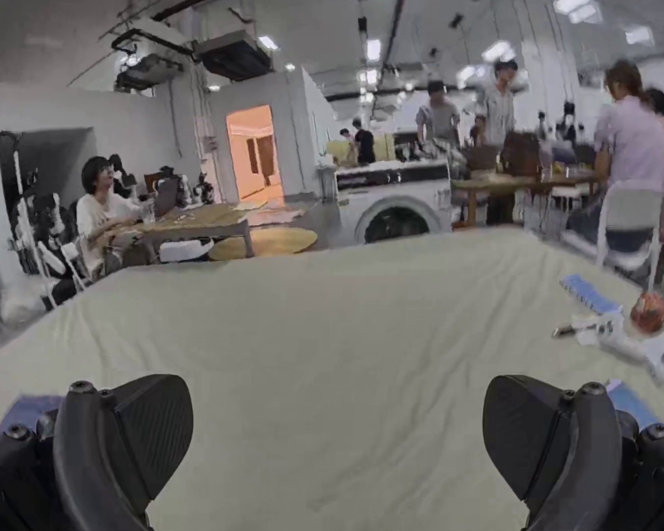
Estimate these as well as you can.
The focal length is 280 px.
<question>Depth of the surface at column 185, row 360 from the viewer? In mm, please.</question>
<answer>The camera is 533 millimeters from the surface at column 185, row 360.</answer>
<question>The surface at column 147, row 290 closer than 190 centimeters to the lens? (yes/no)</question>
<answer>Yes</answer>
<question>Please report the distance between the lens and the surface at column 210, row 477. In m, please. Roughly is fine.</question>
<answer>Somewhere near 0.28 meters.</answer>
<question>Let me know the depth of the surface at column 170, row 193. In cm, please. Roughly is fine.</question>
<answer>163 centimeters or so.</answer>
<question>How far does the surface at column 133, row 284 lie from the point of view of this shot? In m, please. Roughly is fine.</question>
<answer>About 0.97 meters.</answer>
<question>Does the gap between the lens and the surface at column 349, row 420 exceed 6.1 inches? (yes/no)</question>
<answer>Yes</answer>
